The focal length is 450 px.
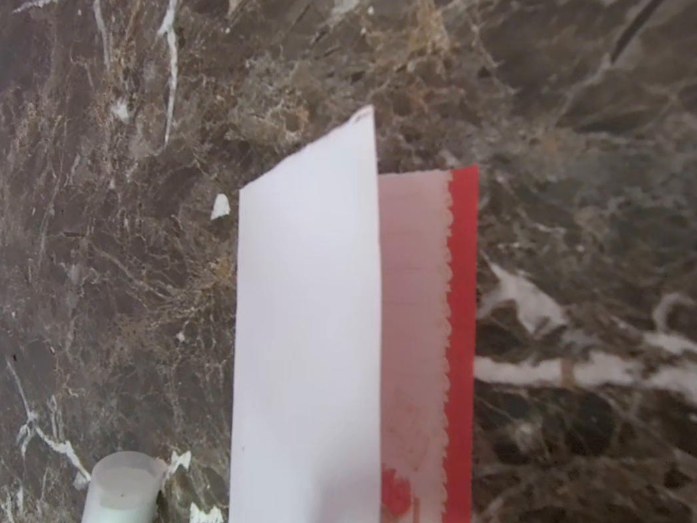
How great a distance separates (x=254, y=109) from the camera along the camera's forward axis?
0.161 meters

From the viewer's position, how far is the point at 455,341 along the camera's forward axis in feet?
0.375

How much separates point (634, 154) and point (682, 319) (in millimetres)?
33

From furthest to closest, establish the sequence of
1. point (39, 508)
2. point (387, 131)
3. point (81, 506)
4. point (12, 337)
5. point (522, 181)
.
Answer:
point (12, 337) → point (39, 508) → point (81, 506) → point (387, 131) → point (522, 181)

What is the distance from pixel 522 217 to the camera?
108 mm

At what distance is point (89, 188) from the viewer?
222 millimetres

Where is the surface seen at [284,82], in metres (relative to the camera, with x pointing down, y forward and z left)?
(-0.055, 0.153, 0.021)

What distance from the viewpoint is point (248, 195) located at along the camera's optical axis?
0.157 m

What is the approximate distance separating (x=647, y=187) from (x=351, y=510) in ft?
0.300

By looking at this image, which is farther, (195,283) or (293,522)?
(195,283)

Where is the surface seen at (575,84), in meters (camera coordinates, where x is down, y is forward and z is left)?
(-0.037, 0.103, -0.051)

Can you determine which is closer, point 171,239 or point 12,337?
point 171,239

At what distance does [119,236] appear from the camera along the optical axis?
8.08 inches

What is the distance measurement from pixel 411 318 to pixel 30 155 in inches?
9.95

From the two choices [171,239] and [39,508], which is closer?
[171,239]

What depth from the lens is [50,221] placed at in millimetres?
244

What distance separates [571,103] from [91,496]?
0.198 metres

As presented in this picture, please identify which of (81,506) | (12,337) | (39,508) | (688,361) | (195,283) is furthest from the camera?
(12,337)

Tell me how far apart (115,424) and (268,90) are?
0.506ft

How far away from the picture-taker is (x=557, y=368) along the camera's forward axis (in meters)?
0.101

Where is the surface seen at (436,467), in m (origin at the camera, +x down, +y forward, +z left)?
(0.051, 0.114, -0.023)

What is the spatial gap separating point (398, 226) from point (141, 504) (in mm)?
140

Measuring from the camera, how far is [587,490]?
96 mm
